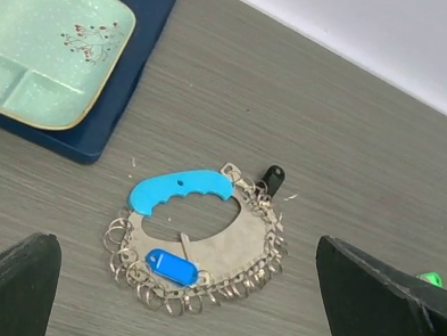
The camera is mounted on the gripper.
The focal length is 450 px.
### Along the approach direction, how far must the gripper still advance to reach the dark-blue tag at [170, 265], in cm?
Roughly 11.7 cm ahead of the tips.

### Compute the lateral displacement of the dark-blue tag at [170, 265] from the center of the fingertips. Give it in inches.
It's 0.7 in left.

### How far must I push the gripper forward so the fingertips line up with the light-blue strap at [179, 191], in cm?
19.7 cm or so.

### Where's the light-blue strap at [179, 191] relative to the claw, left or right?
Confirmed: left.

